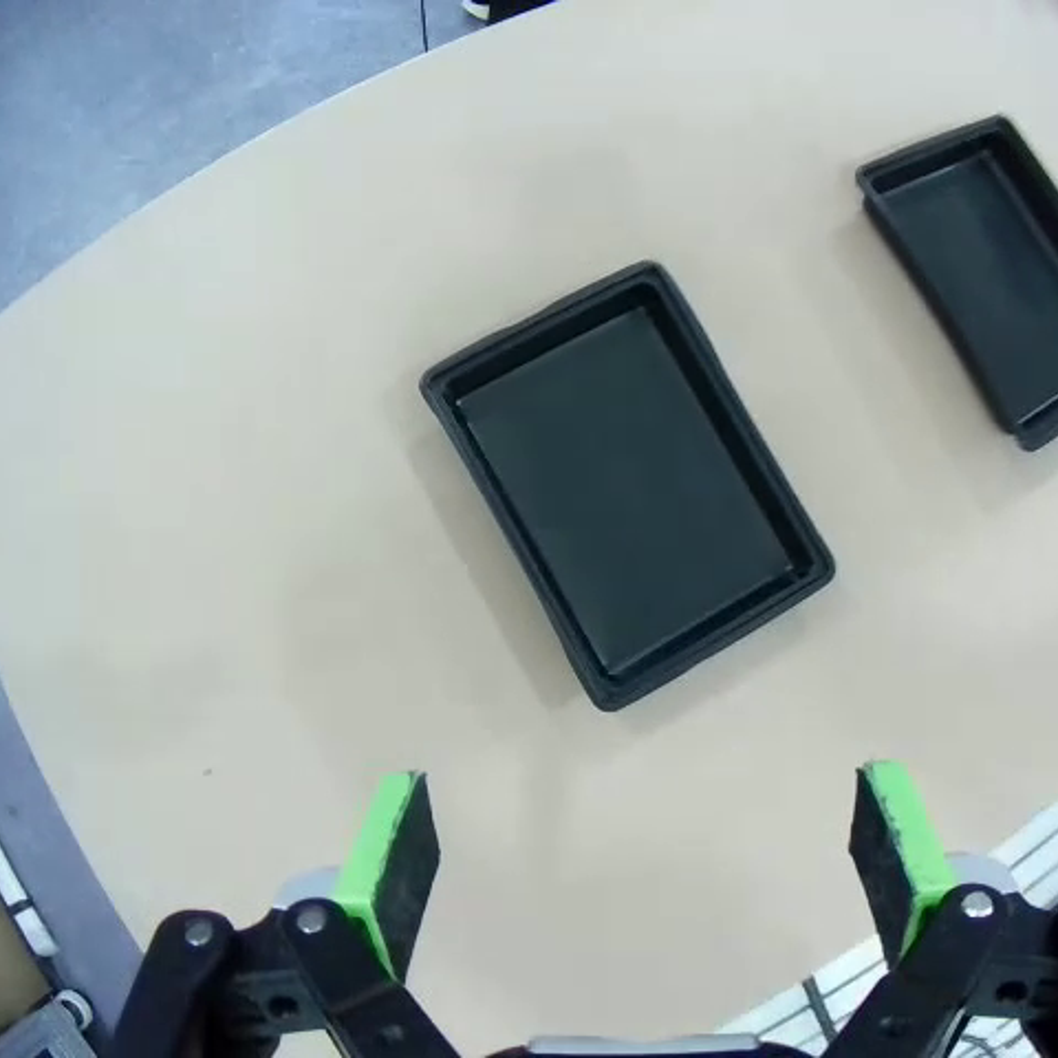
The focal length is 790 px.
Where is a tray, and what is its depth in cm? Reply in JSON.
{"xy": [660, 534], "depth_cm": 41.3}
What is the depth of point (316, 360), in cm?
39.8
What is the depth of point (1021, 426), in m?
0.420
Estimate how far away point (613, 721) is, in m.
0.406
